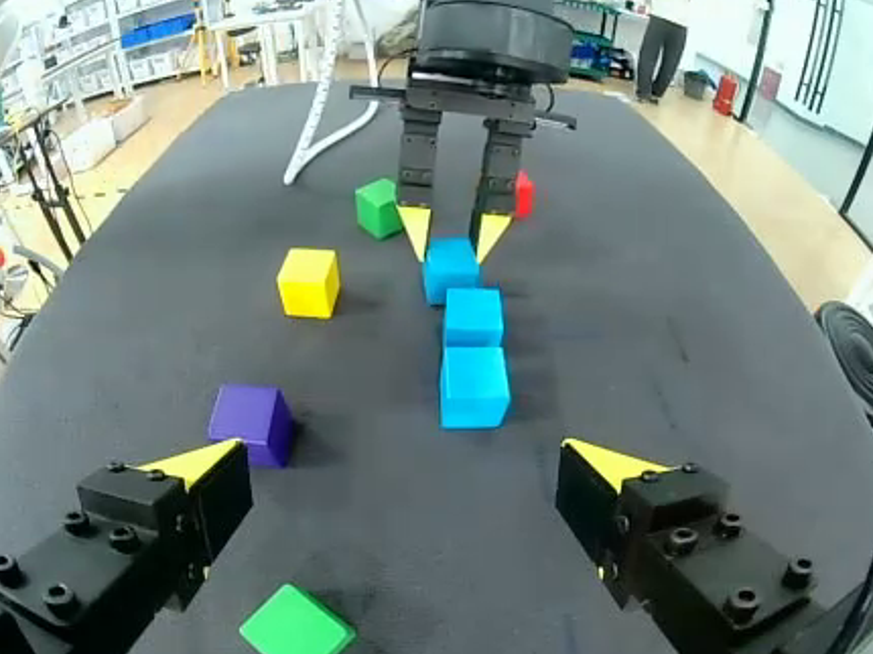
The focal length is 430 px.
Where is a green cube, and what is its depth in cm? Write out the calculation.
Location: (376, 200)
Edge pixels: (373, 183), (382, 239)
Apparent size = √((382 − 373)² + (239 − 183)²) = 57 px
Actual size ≈ 4.4 cm
Distance from the camera = focal length × actual size ÷ apparent size = 430 × 4.4 ÷ 57 = 33.2 cm
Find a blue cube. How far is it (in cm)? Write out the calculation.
Location: (476, 321)
Edge pixels: (445, 317), (502, 317)
Apparent size = 502 − 445 = 57 px
Actual size ≈ 3.1 cm
Distance from the camera = focal length × actual size ÷ apparent size = 430 × 3.1 ÷ 57 = 23.4 cm
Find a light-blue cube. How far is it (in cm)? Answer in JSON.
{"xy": [476, 382], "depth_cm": 19.7}
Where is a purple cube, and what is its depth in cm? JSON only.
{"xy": [250, 413], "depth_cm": 18.0}
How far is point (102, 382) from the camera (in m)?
0.217
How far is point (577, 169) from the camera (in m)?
0.417
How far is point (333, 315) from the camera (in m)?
0.266
